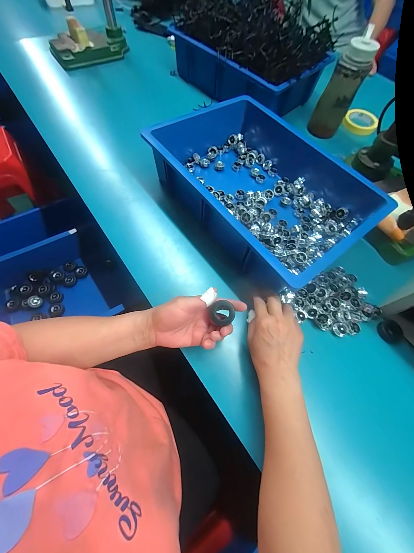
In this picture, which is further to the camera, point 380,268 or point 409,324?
point 380,268

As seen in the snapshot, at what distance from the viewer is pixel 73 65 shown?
0.823 m

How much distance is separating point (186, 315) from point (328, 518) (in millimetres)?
262

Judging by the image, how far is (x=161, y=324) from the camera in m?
0.307

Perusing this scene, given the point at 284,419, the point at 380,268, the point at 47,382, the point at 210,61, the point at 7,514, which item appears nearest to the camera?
the point at 7,514

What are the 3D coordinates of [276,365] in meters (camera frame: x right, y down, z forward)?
(0.099, 0.125, 0.301)

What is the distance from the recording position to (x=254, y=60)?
2.029 feet

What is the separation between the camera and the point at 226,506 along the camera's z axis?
44.0cm

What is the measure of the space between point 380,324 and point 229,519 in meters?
0.500

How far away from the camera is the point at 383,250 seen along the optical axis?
1.663ft

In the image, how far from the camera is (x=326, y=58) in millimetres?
695

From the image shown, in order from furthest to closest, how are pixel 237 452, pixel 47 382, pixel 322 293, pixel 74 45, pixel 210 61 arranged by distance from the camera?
pixel 74 45 → pixel 210 61 → pixel 237 452 → pixel 322 293 → pixel 47 382

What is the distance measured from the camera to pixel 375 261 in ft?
1.689

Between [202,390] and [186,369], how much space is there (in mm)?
62

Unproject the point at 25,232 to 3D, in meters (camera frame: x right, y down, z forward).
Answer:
(-0.930, -0.227, 1.087)

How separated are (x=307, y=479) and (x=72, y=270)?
2.455 feet

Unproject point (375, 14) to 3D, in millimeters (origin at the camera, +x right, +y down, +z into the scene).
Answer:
(853, -1326, 1075)

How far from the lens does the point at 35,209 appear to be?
3.455ft

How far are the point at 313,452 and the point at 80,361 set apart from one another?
0.321m

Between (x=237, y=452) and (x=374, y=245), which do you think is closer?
(x=237, y=452)

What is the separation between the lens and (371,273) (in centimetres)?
51.3

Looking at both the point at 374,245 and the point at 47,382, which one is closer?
the point at 47,382

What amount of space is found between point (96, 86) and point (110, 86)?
0.064 meters
